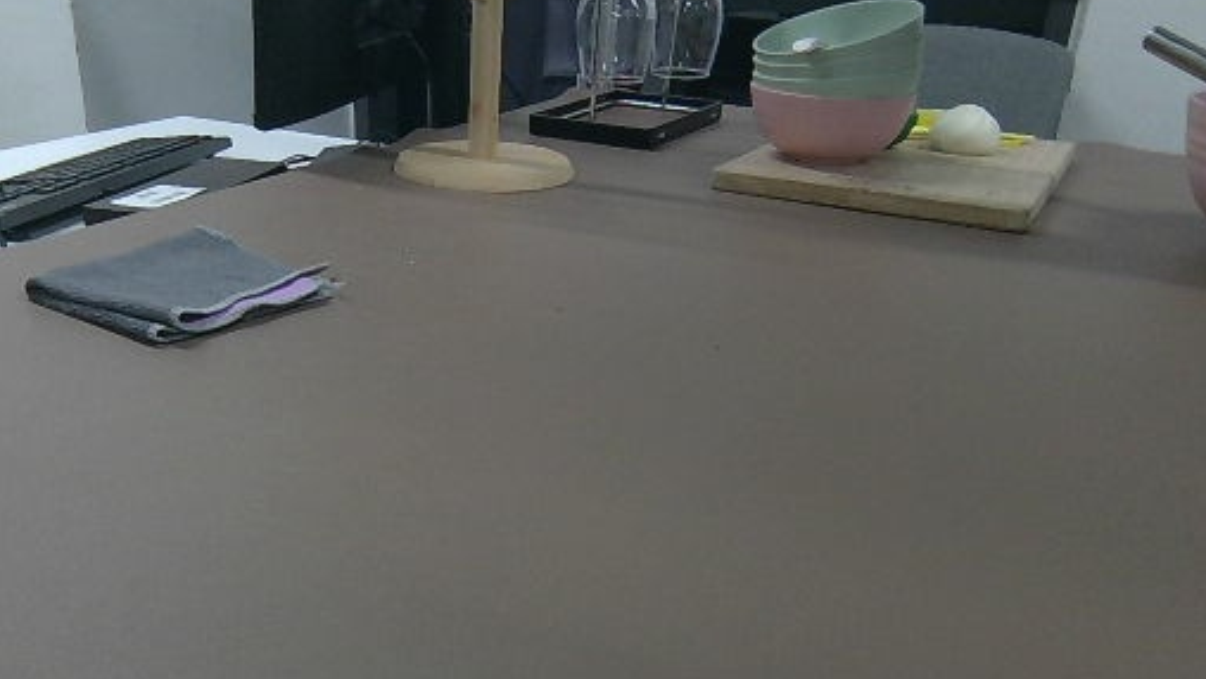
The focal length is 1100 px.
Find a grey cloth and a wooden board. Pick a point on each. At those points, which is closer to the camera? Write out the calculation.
Grey cloth: at (183, 288), depth ≈ 58.7 cm
Wooden board: at (1000, 188), depth ≈ 84.2 cm
Depths: 58.7 < 84.2
Closer to the camera: grey cloth
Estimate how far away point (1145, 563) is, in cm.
37.9
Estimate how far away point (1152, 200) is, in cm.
89.1
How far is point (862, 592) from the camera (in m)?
0.359
